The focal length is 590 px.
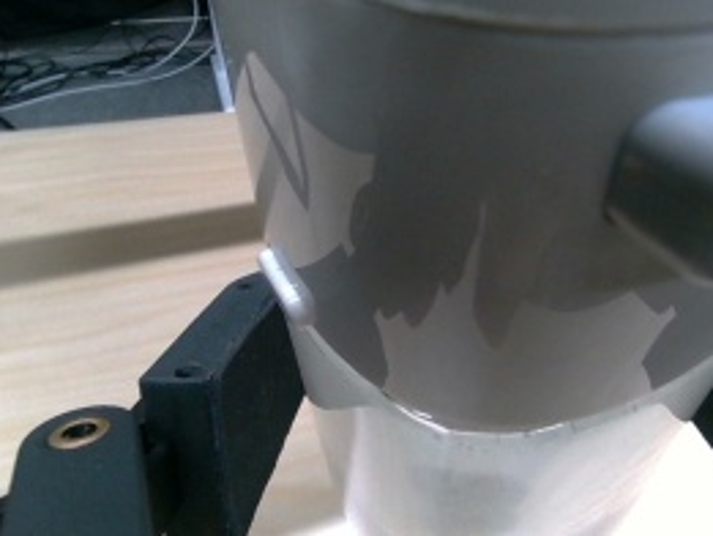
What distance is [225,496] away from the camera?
2.89 inches

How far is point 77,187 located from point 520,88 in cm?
38.3

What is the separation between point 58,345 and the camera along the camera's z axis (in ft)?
0.92

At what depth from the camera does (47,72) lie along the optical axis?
1.91m

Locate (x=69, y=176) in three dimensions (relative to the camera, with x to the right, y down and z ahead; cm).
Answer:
(-17.3, -5.6, 38.6)

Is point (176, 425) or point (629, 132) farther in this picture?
point (176, 425)

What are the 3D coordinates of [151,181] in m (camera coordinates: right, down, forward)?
(-0.124, -0.053, 0.382)

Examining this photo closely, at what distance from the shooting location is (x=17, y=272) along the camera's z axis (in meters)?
0.32

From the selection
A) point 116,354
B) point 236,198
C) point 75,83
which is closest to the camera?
point 116,354

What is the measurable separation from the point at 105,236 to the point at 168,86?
5.484ft

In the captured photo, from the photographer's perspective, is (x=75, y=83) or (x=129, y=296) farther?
(x=75, y=83)

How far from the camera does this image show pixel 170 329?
287 millimetres

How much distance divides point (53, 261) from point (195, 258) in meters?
0.07

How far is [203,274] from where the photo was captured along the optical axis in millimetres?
317

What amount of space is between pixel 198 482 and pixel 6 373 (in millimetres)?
234

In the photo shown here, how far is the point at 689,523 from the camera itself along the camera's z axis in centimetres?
20.7

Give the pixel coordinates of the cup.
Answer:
(514,288)

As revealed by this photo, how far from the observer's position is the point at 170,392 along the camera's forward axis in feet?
0.23
